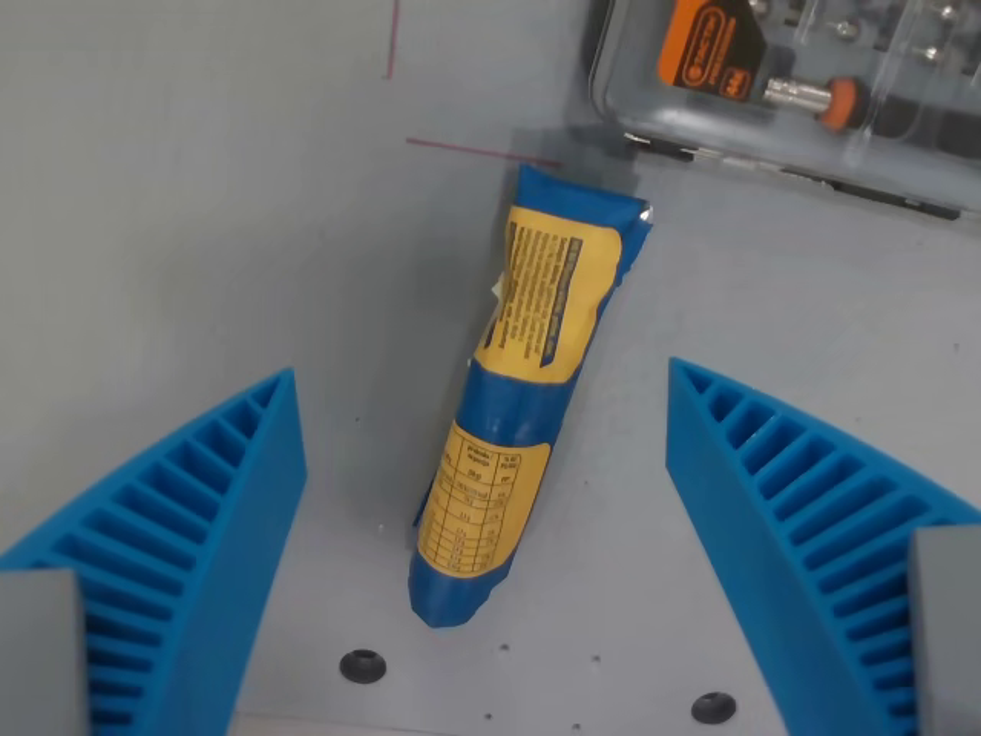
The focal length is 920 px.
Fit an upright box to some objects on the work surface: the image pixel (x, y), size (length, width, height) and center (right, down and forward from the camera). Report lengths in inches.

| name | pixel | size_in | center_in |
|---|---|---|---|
| blue yellow tube package | [569, 247] | [5.8, 1.4, 1.5] | [0.2, 0.4, 11.3] |

